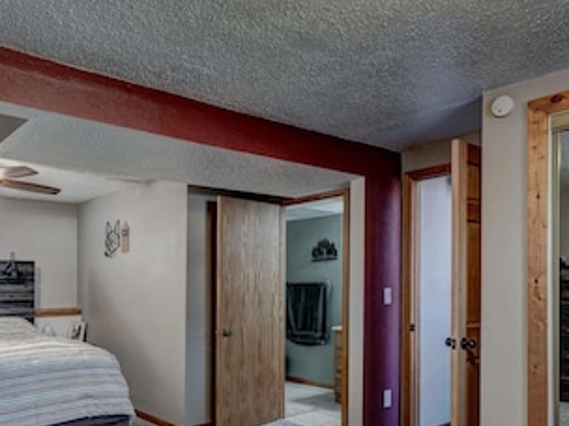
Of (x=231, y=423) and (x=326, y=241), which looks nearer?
(x=231, y=423)

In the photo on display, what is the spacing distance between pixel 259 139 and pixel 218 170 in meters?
0.46

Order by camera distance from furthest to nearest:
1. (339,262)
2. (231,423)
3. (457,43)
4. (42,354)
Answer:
(339,262), (231,423), (42,354), (457,43)

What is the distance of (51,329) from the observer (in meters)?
5.67

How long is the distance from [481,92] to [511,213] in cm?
66

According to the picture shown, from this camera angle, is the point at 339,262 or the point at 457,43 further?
the point at 339,262

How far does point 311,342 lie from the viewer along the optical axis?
6.51 metres

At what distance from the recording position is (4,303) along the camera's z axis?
17.7 feet

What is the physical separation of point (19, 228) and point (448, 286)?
4.58 meters

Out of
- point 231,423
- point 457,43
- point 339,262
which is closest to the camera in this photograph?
point 457,43

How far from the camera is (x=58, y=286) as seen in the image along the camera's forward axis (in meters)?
5.93

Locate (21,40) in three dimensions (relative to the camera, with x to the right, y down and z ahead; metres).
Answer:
(-1.08, -0.70, 2.14)

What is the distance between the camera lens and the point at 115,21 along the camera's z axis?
2.04 meters

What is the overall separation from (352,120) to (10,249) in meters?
4.29

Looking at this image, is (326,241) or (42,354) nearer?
(42,354)

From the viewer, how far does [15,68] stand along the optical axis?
7.31ft

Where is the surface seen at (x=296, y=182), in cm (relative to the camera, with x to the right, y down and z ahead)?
(7, -21, 398)

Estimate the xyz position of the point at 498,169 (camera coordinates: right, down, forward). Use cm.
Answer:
(106, -20, 286)

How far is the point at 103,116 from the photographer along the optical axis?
251 centimetres

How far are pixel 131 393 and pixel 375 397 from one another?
7.82 feet

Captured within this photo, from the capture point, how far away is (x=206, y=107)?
2.95m

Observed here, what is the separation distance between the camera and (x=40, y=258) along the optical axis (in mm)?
5834

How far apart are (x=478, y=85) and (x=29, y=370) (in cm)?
320
